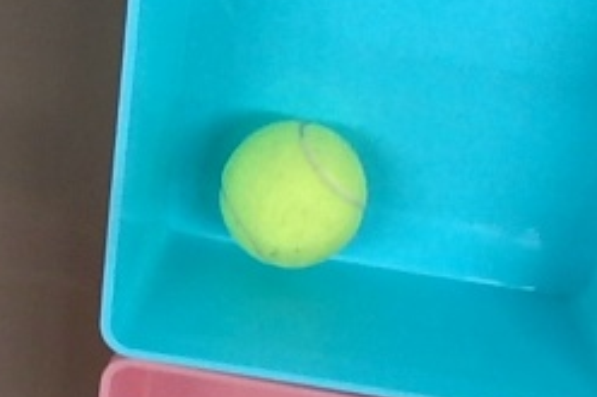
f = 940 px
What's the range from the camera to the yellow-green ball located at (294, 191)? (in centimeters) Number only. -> 39.4
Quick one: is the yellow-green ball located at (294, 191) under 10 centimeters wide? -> yes
